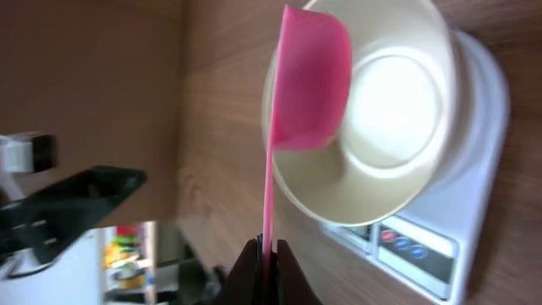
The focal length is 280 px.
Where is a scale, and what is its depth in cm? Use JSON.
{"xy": [418, 245], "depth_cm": 22.6}
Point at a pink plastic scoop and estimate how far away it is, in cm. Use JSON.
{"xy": [313, 76], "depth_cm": 11.1}
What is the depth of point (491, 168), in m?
0.19
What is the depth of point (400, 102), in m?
0.21
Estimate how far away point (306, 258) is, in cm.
37.8
